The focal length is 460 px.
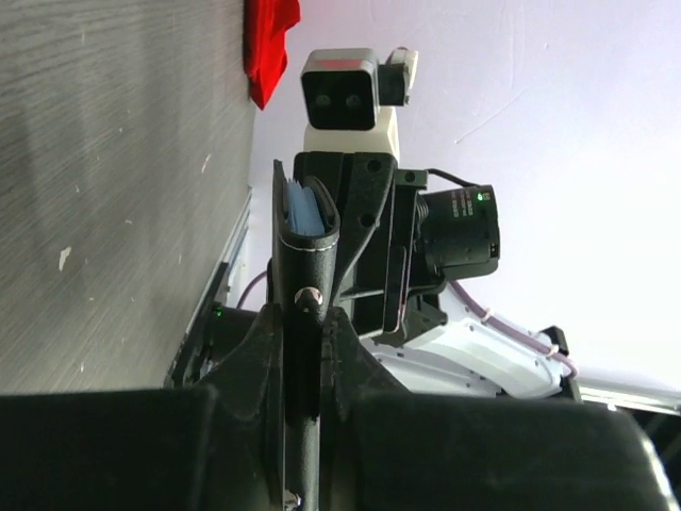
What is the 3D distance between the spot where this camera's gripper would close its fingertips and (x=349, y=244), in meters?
0.088

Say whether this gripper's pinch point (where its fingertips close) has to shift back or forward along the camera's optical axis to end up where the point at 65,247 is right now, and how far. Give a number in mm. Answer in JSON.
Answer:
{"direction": "forward", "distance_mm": 23}

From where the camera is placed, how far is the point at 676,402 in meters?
0.913

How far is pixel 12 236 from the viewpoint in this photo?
0.137m

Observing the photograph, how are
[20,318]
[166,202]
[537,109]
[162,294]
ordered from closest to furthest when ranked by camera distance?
[20,318], [166,202], [162,294], [537,109]

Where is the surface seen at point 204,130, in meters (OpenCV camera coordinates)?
(-0.111, -0.102, 0.369)

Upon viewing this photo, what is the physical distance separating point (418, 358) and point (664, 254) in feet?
1.736

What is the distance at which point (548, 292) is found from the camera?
80.8 centimetres

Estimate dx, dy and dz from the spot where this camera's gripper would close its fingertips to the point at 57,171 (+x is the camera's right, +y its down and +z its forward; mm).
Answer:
(-89, -49, 9)

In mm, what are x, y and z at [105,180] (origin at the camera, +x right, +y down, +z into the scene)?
(-105, -34, 199)

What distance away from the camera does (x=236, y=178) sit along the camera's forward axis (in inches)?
22.99

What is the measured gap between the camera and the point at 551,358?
19.02 inches

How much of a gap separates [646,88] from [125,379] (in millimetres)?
725

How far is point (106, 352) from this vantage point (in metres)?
0.232

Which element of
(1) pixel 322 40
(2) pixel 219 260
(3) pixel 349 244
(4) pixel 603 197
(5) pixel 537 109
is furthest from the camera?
(4) pixel 603 197

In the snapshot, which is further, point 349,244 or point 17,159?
point 349,244

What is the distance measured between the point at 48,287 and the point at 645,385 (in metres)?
1.043

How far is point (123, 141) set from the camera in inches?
8.34

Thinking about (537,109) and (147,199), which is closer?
(147,199)

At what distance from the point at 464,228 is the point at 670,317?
714 millimetres

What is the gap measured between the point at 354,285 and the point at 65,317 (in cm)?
14.1

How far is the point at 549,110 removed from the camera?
0.661 meters

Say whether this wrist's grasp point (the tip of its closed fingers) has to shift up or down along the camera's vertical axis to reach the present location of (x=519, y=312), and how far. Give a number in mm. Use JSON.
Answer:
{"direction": "down", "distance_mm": 82}

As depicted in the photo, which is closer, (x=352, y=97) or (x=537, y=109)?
(x=352, y=97)

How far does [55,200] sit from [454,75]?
0.590 metres

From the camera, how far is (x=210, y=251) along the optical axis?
0.477 m

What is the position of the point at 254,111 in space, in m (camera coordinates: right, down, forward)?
(-0.122, -0.205, 0.647)
